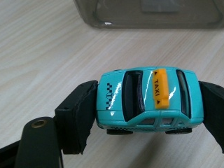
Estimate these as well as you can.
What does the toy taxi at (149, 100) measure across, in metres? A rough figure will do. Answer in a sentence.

The real width of the toy taxi at (149, 100) is roughly 0.04 metres.

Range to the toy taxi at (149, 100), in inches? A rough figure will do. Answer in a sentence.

The depth of the toy taxi at (149, 100) is 3 inches.

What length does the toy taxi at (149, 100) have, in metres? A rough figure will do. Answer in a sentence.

Lengthwise, the toy taxi at (149, 100) comes in at around 0.06 metres.

